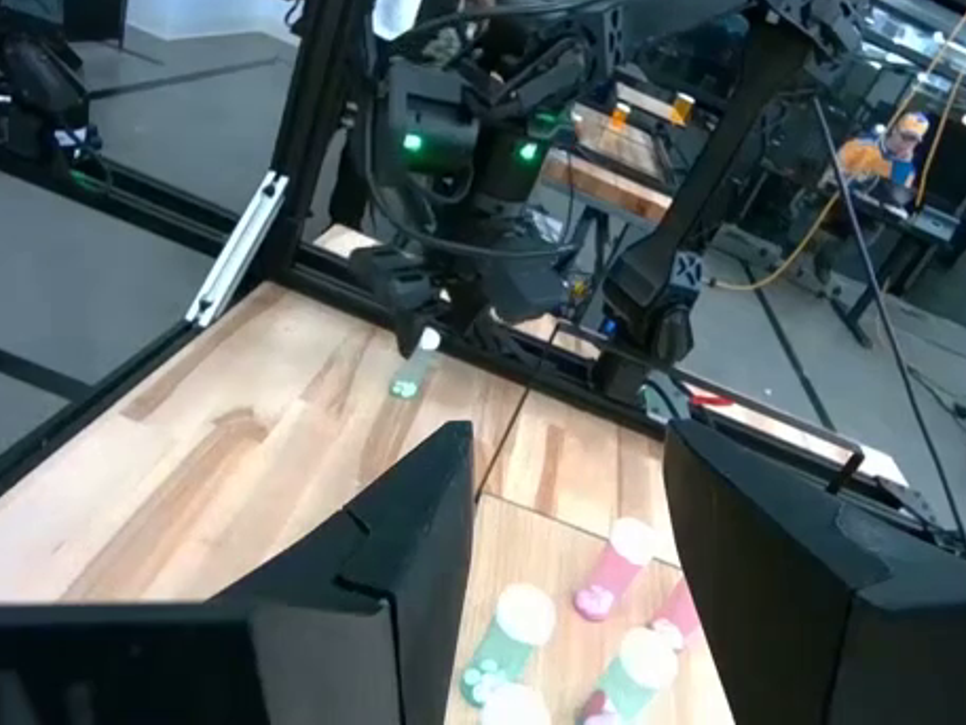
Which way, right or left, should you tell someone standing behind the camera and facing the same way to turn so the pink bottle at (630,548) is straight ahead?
Right
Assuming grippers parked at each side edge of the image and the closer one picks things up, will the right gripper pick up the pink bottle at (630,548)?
Yes
